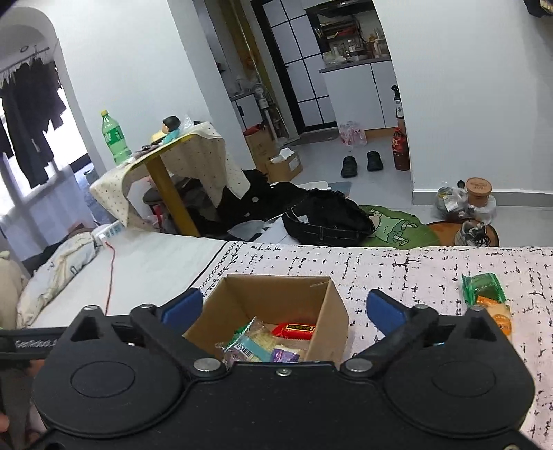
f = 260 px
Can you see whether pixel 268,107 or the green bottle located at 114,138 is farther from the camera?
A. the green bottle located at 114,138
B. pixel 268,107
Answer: B
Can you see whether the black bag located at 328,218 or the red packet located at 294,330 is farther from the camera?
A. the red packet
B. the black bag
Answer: B
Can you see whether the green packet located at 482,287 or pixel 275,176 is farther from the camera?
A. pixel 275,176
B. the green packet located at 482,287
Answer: A
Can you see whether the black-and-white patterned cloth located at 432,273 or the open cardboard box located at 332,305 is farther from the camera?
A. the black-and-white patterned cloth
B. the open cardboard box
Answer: A
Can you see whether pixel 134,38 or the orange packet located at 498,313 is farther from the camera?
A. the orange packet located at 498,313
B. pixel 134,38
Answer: B
